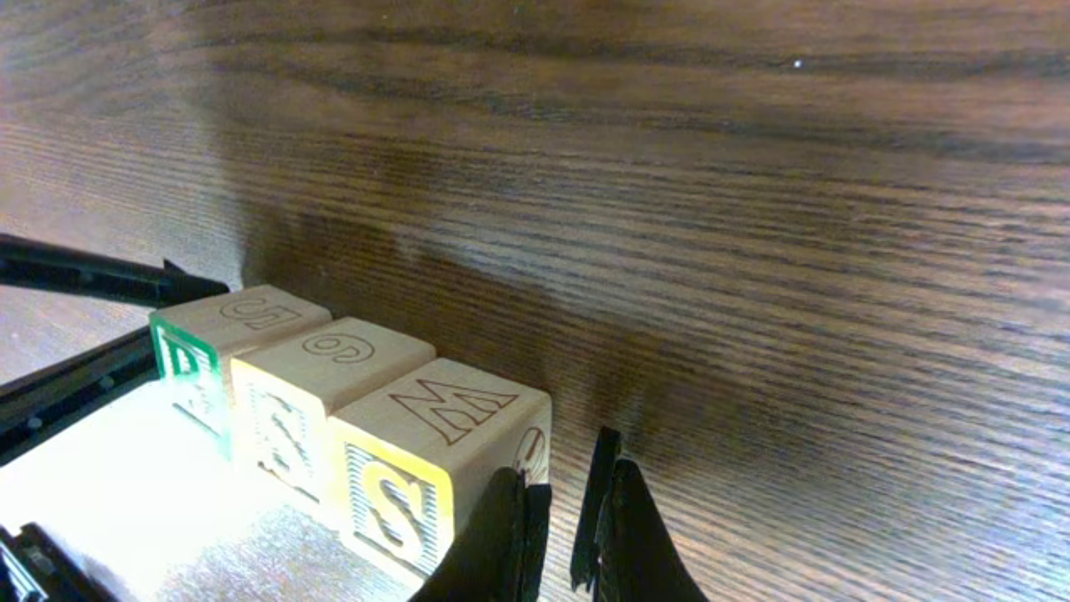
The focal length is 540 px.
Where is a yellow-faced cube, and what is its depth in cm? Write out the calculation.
Location: (452, 425)
Edge pixels: (341, 527), (520, 384)
Apparent span = sqrt((520 - 341)^2 + (527 - 384)^2) = 229 px
Actual span ≈ 4.3 cm
Distance from the camera = focal length * actual span / apparent span = 540 * 4.3 / 229 = 10.1 cm
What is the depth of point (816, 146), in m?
0.072
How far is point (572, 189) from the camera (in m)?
0.094
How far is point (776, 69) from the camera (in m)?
0.073
